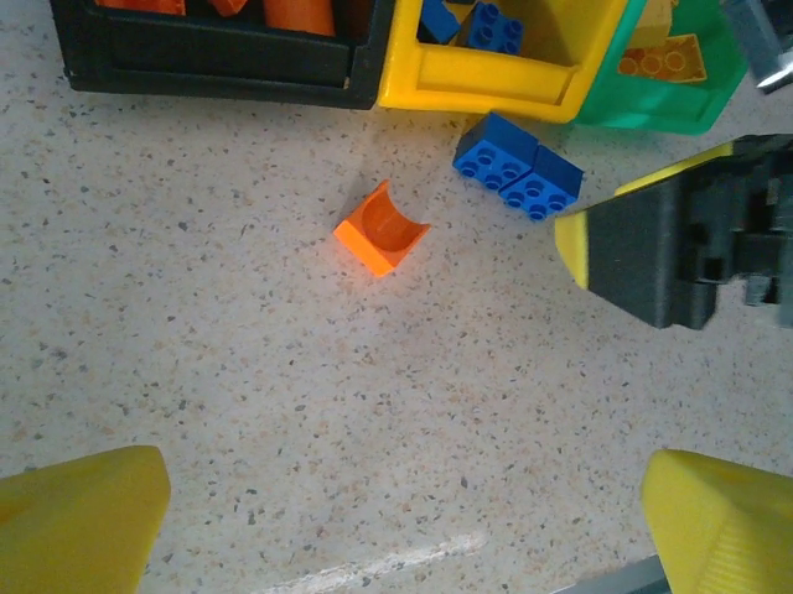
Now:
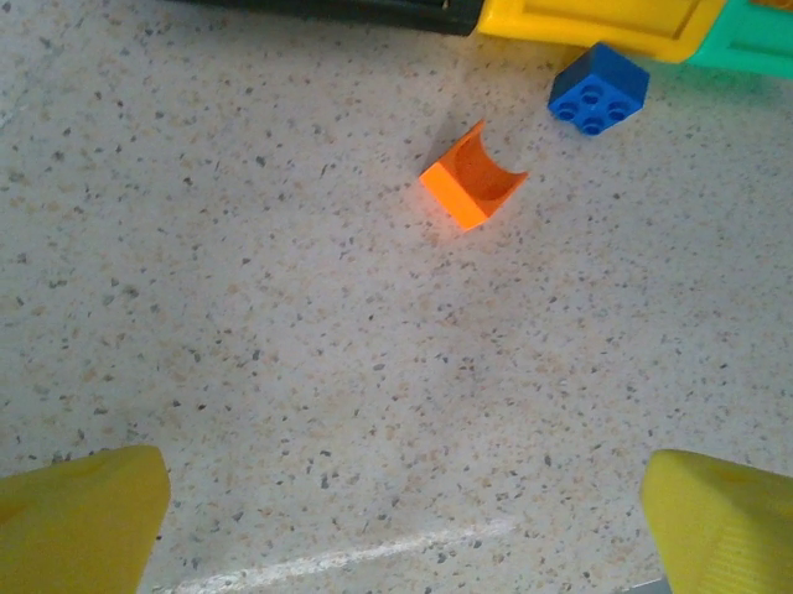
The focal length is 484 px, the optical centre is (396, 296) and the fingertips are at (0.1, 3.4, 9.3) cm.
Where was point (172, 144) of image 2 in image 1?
[98, 215]
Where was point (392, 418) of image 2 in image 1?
[314, 455]
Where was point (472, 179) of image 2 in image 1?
[382, 230]
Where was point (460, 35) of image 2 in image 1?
[362, 109]
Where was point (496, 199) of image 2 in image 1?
[405, 247]
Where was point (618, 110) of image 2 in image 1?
[511, 170]
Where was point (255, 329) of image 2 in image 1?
[181, 381]
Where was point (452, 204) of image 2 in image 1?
[365, 254]
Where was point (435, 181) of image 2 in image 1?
[348, 234]
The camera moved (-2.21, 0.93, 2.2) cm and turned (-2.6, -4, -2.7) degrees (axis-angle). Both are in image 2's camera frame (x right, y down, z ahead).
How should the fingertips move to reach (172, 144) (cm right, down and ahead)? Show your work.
Match in image 1: (98, 215)
Lens distortion: small
With the camera's turn undone = (98, 215) rotated by (2.6, 4, 2.7) degrees = (145, 183)
Disparity in y = 183 - 144 = 39 px
Pixels from centre = 183 - 296 = -113 px
Depth = (focal length * move down - pixels from centre * move ahead) / disparity = (484 * 0.93 - (-113) * 2.2) / 39 = (450.12 - (-248.6)) / 39 = 698.72 / 39 = 17.9 cm
Right of the camera = (x - centre x) * depth / focal length = (172 - 396) * 17.9 / 484 = -8.3 cm
Down from the camera = (y - centre y) * depth / focal length = (144 - 296) * 17.9 / 484 = -5.6 cm
From the fingertips = (right, down, depth) - fingertips = (-8.3, -5.6, 17.9) - (0.1, 3.4, 9.3) = (-8.4, -9.0, 8.6) cm
Between the fingers? no
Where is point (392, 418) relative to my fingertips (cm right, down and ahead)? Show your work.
Match in image 1: (314, 455)
Lens distortion: small
With the camera's turn undone = (314, 455) rotated by (2.6, 4, 2.7) degrees = (343, 426)
Disparity in x = 343 - 392 = -49 px
Pixels from centre = 343 - 396 = -53 px
Depth = (focal length * move right - pixels from centre * move ahead) / disparity = (484 * (-2.21) - (-53) * 2.2) / (-49) = (-1069.64 - (-116.6)) / (-49) = -953.04 / (-49) = 19.4 cm
Right of the camera = (x - centre x) * depth / focal length = (392 - 396) * 19.4 / 484 = -0.2 cm
Down from the camera = (y - centre y) * depth / focal length = (418 - 296) * 19.4 / 484 = 4.9 cm
From the fingertips = (right, down, depth) - fingertips = (-0.2, 4.9, 19.4) - (0.1, 3.4, 9.3) = (-0.3, 1.5, 10.1) cm
Between the fingers? no
